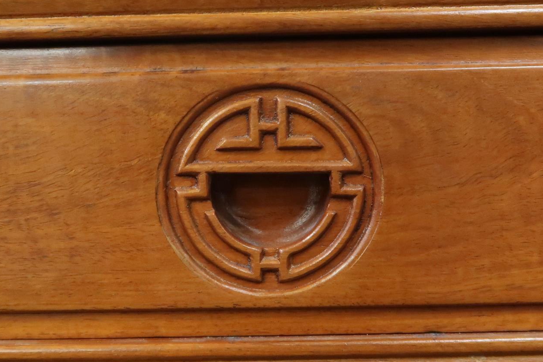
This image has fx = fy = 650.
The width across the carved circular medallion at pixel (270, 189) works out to 7.7 cm.
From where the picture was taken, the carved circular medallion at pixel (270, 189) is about 23.7 cm away.
